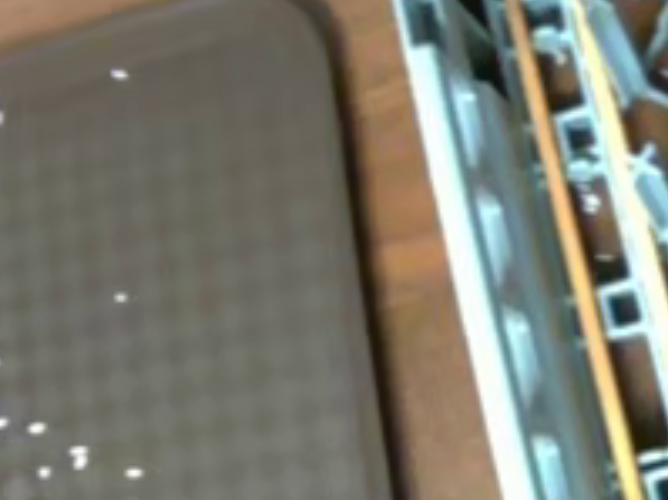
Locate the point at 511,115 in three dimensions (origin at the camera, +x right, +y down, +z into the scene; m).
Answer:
(0.065, -0.048, 0.392)

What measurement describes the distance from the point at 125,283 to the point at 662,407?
0.230 metres

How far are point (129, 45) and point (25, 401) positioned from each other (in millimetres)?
158

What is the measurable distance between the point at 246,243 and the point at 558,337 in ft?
0.490

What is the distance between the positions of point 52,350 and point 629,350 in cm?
24.5

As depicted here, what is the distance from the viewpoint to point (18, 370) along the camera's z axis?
48.8cm

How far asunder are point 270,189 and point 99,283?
8.5 cm

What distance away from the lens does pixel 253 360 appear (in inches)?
17.47

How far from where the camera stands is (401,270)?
42.9 centimetres

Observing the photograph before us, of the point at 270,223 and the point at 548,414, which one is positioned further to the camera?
the point at 270,223

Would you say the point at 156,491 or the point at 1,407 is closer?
the point at 156,491

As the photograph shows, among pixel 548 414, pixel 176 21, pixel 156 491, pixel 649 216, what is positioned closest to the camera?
pixel 548 414

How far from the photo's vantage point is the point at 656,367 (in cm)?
36.1

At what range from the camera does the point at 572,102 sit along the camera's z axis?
0.402 meters

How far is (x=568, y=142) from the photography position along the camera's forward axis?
0.394m

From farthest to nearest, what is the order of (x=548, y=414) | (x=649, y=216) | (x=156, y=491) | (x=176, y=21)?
(x=176, y=21) → (x=156, y=491) → (x=649, y=216) → (x=548, y=414)

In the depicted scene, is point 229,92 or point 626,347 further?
point 229,92

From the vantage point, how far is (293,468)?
42.8 centimetres

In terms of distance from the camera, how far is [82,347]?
47.8 cm

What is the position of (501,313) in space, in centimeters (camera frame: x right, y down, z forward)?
(4.9, 1.8, 31.2)

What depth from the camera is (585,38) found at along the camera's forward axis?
389 mm

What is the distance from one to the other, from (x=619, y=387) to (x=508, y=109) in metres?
0.107

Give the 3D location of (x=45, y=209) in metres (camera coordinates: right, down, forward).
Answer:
(-0.121, -0.017, 0.498)
